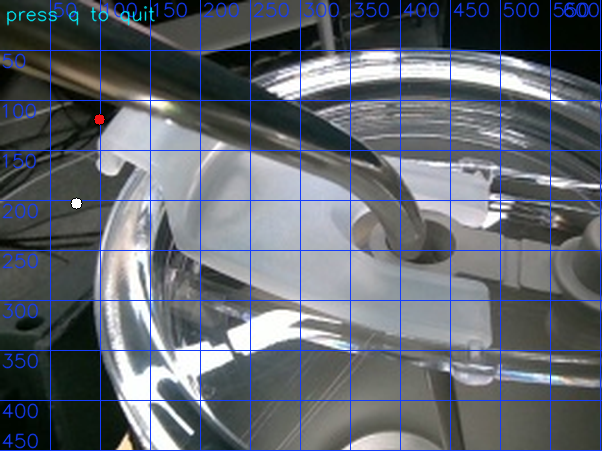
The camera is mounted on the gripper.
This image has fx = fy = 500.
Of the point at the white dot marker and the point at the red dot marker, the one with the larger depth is the point at the red dot marker.
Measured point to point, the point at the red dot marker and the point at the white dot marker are 56 cm apart.
